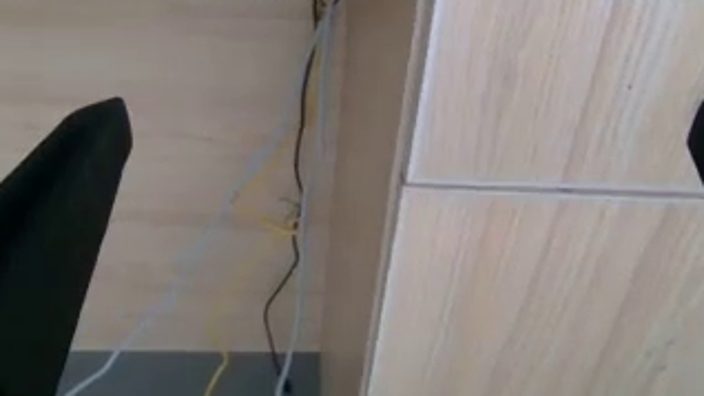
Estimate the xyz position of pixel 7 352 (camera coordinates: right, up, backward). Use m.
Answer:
(-0.041, -0.018, -0.086)

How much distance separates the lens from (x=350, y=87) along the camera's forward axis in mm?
721

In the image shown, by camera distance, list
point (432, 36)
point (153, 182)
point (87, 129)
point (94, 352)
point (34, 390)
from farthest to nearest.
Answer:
point (94, 352) > point (153, 182) > point (432, 36) > point (87, 129) > point (34, 390)

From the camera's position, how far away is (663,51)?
0.381 m

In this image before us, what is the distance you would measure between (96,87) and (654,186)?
0.735 m

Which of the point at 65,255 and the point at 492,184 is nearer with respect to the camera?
the point at 65,255

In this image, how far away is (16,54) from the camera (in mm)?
903

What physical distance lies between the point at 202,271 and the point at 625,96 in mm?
871

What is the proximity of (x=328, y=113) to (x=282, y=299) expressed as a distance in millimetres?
388

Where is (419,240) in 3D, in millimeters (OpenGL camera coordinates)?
(44, -27, -471)

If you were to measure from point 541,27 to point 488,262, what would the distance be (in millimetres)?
177

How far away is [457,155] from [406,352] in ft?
0.597

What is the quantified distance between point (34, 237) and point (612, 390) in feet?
1.855

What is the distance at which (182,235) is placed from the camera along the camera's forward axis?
43.68 inches

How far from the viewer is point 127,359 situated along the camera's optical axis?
4.102ft

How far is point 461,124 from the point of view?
41.2 cm

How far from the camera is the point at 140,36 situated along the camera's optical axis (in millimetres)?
890

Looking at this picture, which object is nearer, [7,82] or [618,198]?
[618,198]

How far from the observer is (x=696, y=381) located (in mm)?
578

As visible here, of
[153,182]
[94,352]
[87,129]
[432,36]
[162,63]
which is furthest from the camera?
[94,352]

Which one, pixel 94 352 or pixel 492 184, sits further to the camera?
pixel 94 352

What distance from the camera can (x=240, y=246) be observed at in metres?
1.124

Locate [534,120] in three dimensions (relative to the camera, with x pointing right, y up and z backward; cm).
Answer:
(10.5, 4.5, -41.1)
